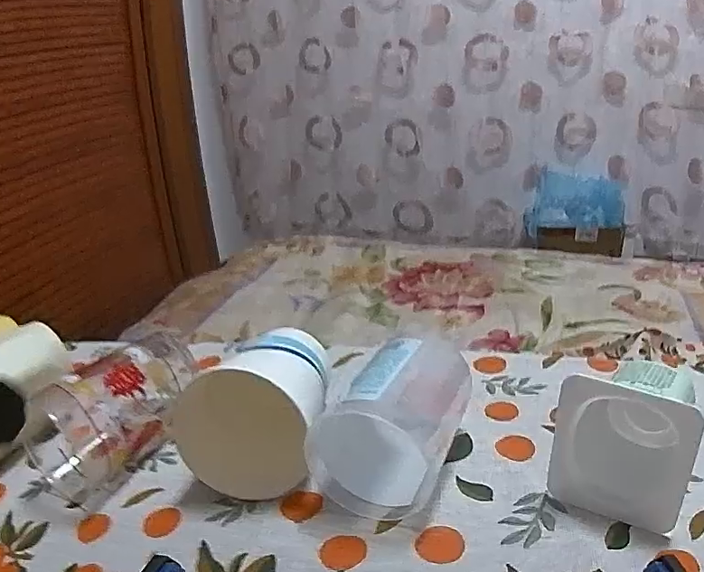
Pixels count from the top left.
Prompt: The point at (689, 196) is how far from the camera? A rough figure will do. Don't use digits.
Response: One hundred seventy-eight centimetres.

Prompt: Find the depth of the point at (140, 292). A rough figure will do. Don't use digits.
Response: One hundred thirty-two centimetres.

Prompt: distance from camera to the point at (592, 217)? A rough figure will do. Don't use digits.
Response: One hundred eighty-one centimetres.

